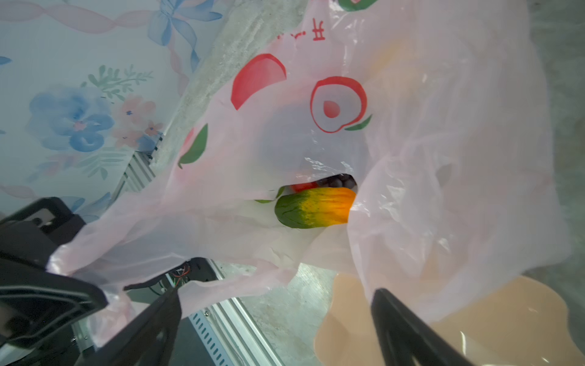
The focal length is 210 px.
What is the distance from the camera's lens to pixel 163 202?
15.9 centimetres

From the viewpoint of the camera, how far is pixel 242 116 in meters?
0.19

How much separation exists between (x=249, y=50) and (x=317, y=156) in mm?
318

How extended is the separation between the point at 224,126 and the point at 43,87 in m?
0.45

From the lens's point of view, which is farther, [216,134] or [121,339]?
[216,134]

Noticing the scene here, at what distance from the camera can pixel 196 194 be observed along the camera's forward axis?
0.586 ft

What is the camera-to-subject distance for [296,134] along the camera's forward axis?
0.22 m

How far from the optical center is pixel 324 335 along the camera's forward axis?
26.6 centimetres

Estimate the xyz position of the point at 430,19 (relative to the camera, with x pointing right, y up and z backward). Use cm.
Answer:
(12.1, 11.9, -16.1)

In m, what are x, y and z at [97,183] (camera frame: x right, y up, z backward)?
(-0.491, 0.000, -0.563)

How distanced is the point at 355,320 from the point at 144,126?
0.63 meters

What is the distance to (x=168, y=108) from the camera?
0.57 metres

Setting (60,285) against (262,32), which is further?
(262,32)

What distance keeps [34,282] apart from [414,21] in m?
0.30

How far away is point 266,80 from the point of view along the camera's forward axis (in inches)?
7.37

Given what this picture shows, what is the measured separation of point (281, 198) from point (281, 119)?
12.9 cm

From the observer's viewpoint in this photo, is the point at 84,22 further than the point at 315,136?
Yes

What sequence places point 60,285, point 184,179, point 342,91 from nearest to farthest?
point 60,285
point 184,179
point 342,91

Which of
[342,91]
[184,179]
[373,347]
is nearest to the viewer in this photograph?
[184,179]

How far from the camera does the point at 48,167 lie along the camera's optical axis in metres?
0.46

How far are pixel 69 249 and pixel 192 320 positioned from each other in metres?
0.41

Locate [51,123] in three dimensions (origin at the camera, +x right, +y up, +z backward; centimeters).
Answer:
(-45.8, 11.3, -41.8)

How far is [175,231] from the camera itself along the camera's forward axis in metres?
0.16
